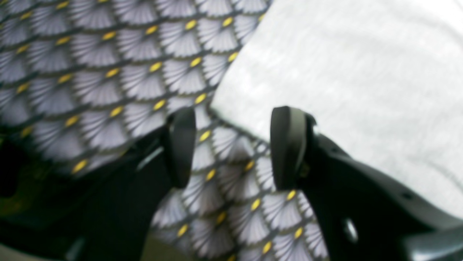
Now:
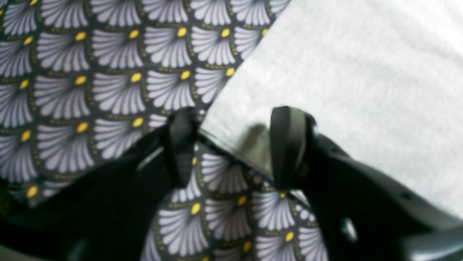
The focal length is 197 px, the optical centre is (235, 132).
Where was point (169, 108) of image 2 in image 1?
[183, 92]
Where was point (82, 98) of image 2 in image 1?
[113, 88]
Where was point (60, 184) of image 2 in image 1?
[101, 159]
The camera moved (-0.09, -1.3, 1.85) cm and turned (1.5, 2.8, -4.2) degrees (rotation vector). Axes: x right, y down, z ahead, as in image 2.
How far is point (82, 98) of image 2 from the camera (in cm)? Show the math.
Match in image 1: (113, 88)
Lens distortion: small
Corrected for the turn = (113, 88) rotated by (-1.5, -2.8, 4.2) degrees = (104, 83)
Disparity in x = 104 - 82 = 22 px
Pixels from centre = 104 - 235 = -131 px
Depth = (focal length × move right - pixels from centre × move ahead) / disparity = (197 × (-0.09) - (-131) × 1.85) / 22 = (-17.73 - (-242.35)) / 22 = 224.62 / 22 = 10.2 cm
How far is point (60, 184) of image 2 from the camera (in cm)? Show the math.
Match in image 1: (101, 159)
Lens distortion: small
Corrected for the turn = (101, 159) rotated by (-1.5, -2.8, 4.2) degrees = (84, 155)
Disparity in y = 155 - 184 = -29 px
Pixels from centre = 155 - 132 = 23 px
Depth = (focal length × move down - pixels from centre × move ahead) / disparity = (197 × (-1.3) - 23 × 1.85) / (-29) = (-256.1 - 42.55) / (-29) = -298.65 / (-29) = 10.3 cm
